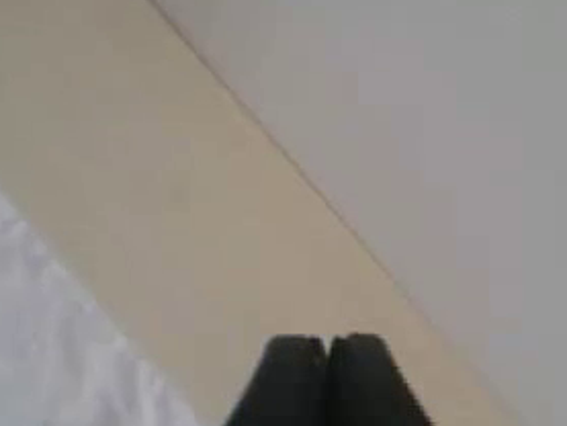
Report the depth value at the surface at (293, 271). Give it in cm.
60.4cm
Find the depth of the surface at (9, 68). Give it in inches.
21.8in
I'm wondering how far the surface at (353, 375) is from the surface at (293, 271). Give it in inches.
19.6in
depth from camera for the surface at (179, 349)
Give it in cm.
53.7cm
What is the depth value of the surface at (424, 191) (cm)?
57.7cm
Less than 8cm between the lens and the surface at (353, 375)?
no
